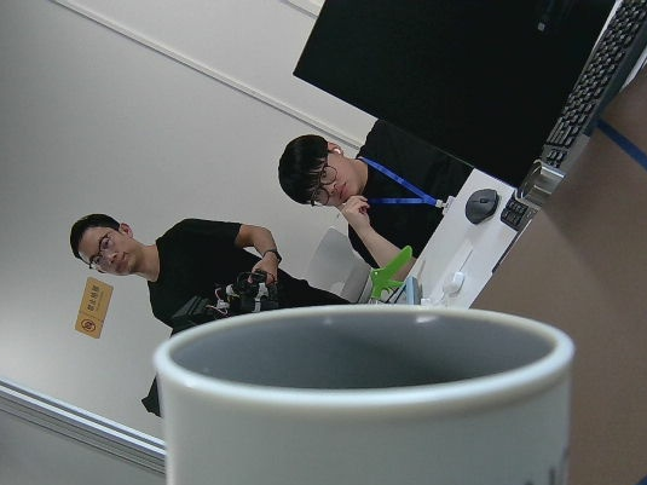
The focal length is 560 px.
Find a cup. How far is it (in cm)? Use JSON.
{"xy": [371, 471], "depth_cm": 8.6}
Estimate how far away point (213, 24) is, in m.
2.42
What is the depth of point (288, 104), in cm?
256.2
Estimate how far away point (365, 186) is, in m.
1.72
